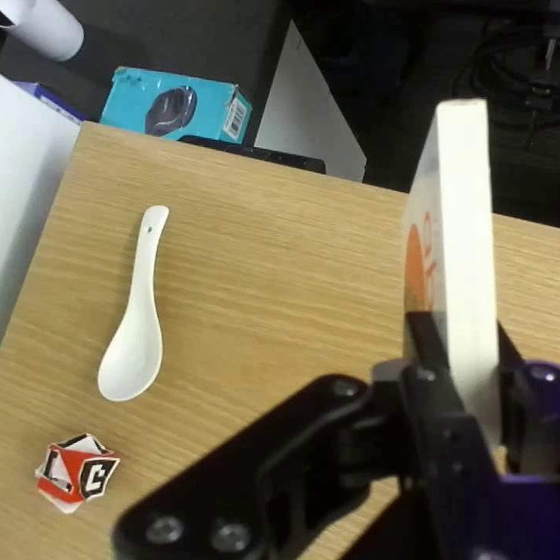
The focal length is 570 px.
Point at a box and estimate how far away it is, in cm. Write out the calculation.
Location: (170, 106)
Edges: (109, 95), (248, 119)
Span in the image = √((248 − 109)² + (119 − 95)²) = 141 px
True span ≈ 16.1 cm
Depth = focal length × true span / span in the image = 570 × 16.1 / 141 = 65.1 cm
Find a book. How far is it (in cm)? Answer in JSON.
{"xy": [447, 230], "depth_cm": 14.3}
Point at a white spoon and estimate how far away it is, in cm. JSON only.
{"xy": [132, 356], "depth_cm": 38.2}
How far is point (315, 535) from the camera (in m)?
0.110
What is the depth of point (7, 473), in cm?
39.7
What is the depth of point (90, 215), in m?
0.419
